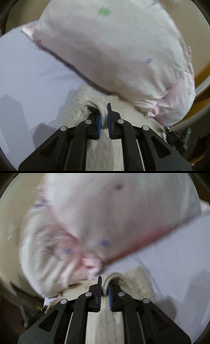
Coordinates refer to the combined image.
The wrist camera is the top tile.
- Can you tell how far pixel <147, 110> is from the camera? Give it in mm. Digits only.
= 290
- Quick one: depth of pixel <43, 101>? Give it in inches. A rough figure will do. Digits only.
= 4
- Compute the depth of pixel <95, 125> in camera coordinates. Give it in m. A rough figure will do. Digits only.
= 0.08
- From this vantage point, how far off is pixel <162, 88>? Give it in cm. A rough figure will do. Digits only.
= 26
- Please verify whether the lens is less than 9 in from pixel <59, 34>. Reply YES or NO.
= YES
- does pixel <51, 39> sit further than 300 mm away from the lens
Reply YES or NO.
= NO
